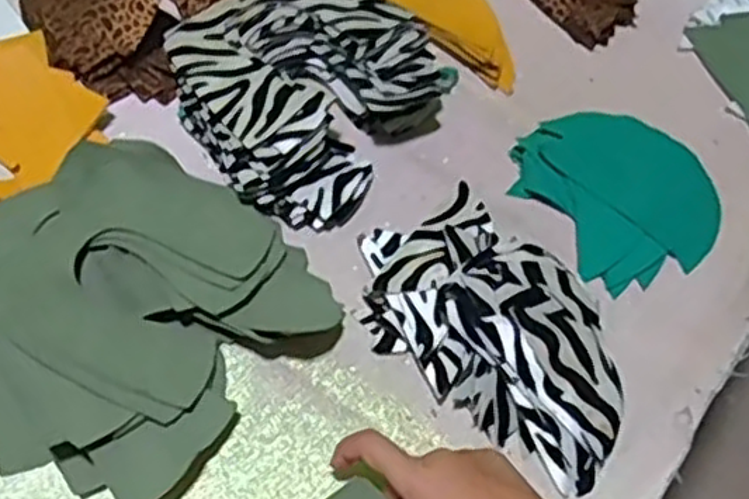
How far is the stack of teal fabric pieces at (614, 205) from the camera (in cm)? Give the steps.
Opposite edges: (553, 119), (688, 273)
True size: about 14.6 cm
Apparent size = sqrt((688 - 553)^2 + (273 - 119)^2) = 205 px
Focal length: about 860 px
Depth = focal length * true size / apparent size = 860 * 14.6 / 205 = 61.2 cm
